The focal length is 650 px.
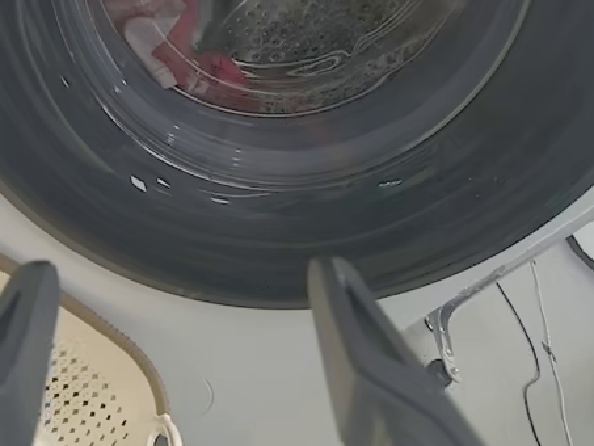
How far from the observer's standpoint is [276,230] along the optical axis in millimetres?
432

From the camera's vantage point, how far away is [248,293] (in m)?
0.45

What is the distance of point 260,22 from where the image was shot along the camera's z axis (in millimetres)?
444

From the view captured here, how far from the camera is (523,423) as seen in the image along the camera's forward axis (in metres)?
1.51

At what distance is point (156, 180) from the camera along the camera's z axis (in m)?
0.41

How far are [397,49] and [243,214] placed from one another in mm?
151

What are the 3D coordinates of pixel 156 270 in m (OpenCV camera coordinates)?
(-0.095, 0.035, 0.431)

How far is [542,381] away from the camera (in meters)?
1.78

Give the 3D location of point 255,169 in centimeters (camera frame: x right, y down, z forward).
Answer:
(-3.0, -3.5, 44.7)

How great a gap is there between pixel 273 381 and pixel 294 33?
297mm

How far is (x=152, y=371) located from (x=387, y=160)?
0.24 m

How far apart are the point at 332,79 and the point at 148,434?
298 mm

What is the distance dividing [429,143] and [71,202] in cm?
23.2

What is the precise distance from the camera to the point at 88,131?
0.38 meters

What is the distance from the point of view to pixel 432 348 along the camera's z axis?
1.29 m

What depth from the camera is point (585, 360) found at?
85.98 inches

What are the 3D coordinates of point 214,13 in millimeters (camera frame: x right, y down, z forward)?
(-57, -145, 440)

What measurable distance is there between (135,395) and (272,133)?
0.768 feet
